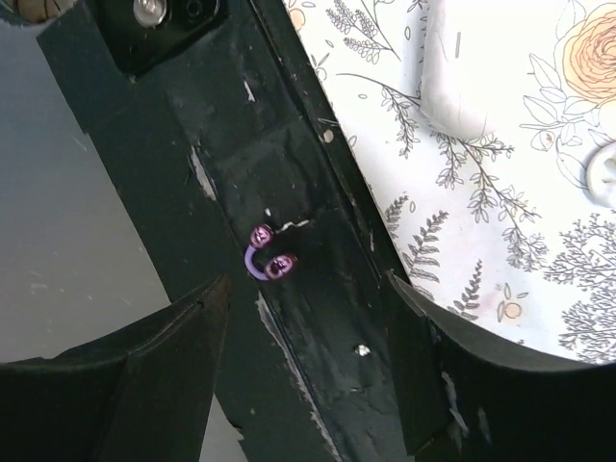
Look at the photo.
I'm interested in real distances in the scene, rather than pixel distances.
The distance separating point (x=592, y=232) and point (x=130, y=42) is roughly 0.250 m.
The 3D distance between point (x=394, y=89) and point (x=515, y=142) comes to 0.060 m.
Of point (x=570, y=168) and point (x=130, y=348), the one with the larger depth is point (x=570, y=168).
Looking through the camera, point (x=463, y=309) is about 0.184 m away.
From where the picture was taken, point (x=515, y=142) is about 0.168 m away.
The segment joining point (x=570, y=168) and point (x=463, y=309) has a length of 0.079 m.
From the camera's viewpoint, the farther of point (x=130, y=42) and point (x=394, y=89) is point (x=130, y=42).
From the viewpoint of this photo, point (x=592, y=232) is 0.165 m away.
